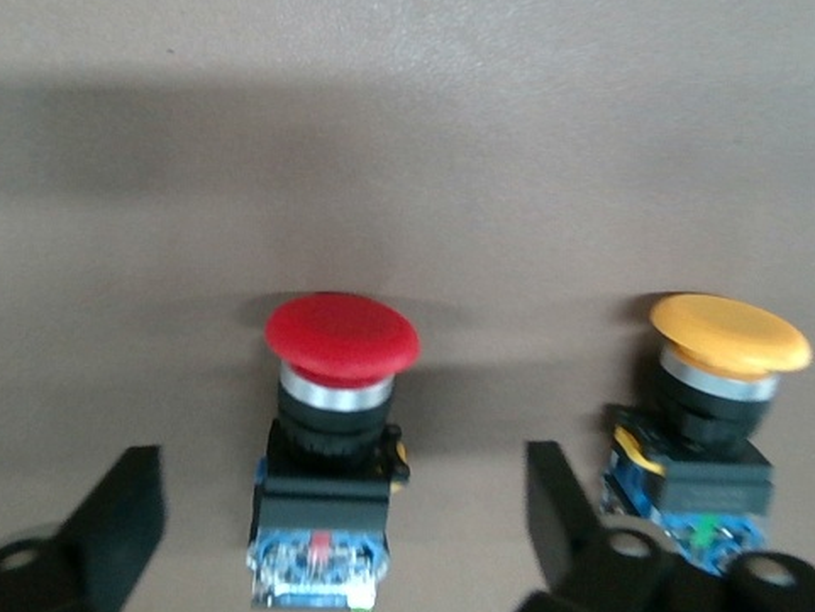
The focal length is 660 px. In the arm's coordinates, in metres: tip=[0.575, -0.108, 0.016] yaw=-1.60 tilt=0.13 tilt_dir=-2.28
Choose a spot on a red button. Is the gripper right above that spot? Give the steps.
Red button: pixel (343, 339)
Going straight down, the gripper lands at: (343, 458)
Gap right in the image ≈ 0.001 m
Gap up in the image ≈ 0.032 m
Image right, in the arm's axes = (cos(yaw), sin(yaw)) = (cos(-1.60), sin(-1.60)) = (-0.029, -1.000)
Image up, in the arm's axes = (-sin(yaw), cos(yaw)) = (1.000, -0.029)
Move = gap right * image right + gap up * image up = 0.001 * (-0.029, -1.000) + 0.032 * (1.000, -0.029) = (0.032, -0.002) m
New position = tip + move = (0.575, -0.108) + (0.032, -0.002) = (0.607, -0.110) m
Length of the move = sqrt(0.032^2 + (-0.002)^2) = 0.032 m
Lined up (within 0.02 m)? 0.032 >= 0.02, so no
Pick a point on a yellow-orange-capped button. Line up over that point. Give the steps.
Yellow-orange-capped button: pixel (727, 336)
Going straight down, the gripper lands at: (343, 458)
Gap right in the image ≈ 0.100 m
Gap up in the image ≈ 0.026 m
Image right, in the arm's axes = (cos(yaw), sin(yaw)) = (cos(-1.60), sin(-1.60)) = (-0.029, -1.000)
Image up, in the arm's axes = (-sin(yaw), cos(yaw)) = (1.000, -0.029)
Move = gap right * image right + gap up * image up = 0.100 * (-0.029, -1.000) + 0.026 * (1.000, -0.029) = (0.023, -0.101) m
New position = tip + move = (0.575, -0.108) + (0.023, -0.101) = (0.598, -0.209) m
Length of the move = sqrt(0.023^2 + (-0.101)^2) = 0.104 m
Lined up to begin with (within 0.02 m)? 0.104 >= 0.02, so no
